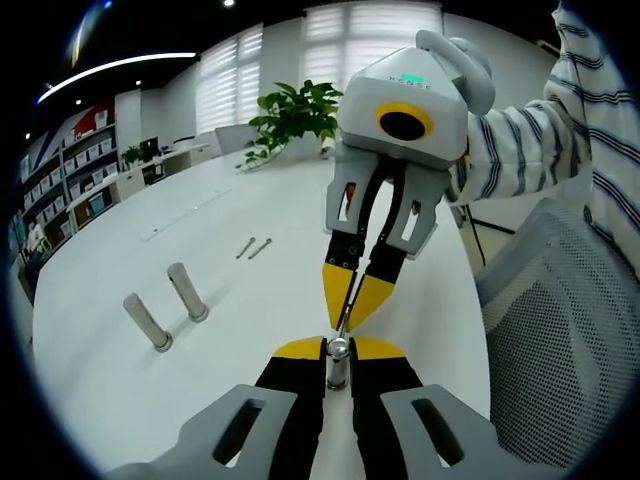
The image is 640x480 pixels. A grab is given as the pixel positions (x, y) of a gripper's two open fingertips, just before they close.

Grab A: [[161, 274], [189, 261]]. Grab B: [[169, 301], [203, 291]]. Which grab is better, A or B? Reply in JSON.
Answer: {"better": "B", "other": "misses"}

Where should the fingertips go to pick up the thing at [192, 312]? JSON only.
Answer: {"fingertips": [[168, 297], [205, 284]]}

